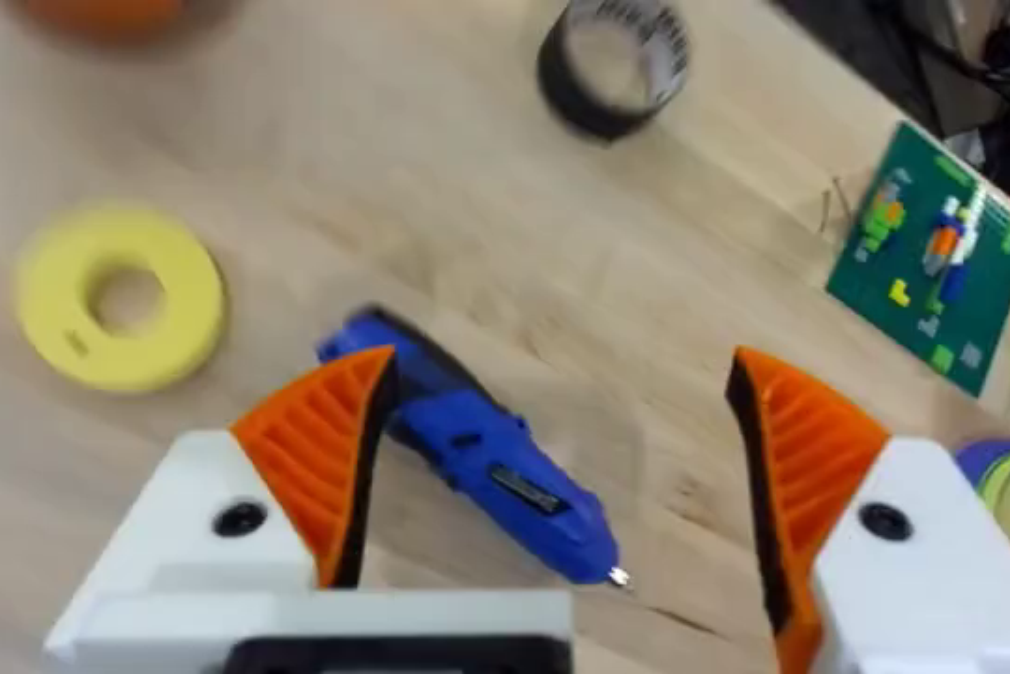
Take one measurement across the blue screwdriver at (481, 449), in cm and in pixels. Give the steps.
Real size ≈ 23.0 cm
Opposite edges: (344, 324), (627, 583)
Apparent size = √((627 − 344)² + (583 − 324)²) = 384 px
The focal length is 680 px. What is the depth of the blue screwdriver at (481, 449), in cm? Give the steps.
Depth = focal length × real size / apparent size = 680 × 23.0 / 384 = 40.7 cm
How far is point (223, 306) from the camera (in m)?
0.363
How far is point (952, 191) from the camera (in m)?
0.554
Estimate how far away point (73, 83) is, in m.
0.355
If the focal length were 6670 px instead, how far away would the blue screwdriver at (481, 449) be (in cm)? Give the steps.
Depth = focal length × real size / apparent size = 6670 × 23.0 / 384 = 399.5 cm
